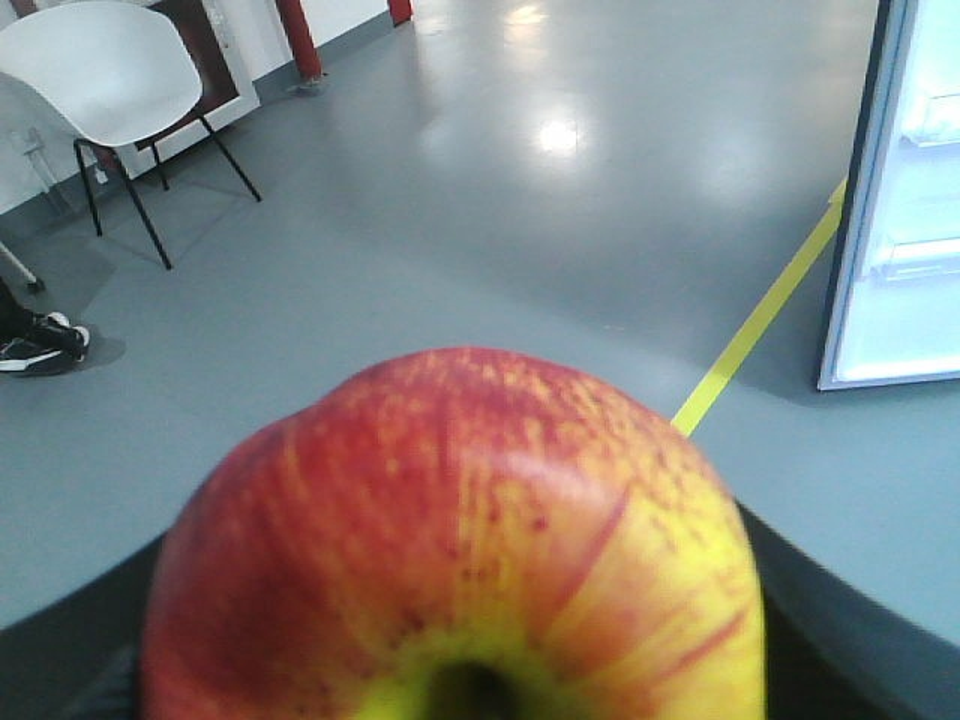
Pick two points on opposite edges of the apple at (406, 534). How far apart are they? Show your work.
Actual size ≈ 6.7 cm
Opposite edges: (167, 534), (744, 534)
Size in pixels = 744 - 167 = 577 px
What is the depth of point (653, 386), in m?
1.807
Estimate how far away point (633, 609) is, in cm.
7.3
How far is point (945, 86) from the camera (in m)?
1.177
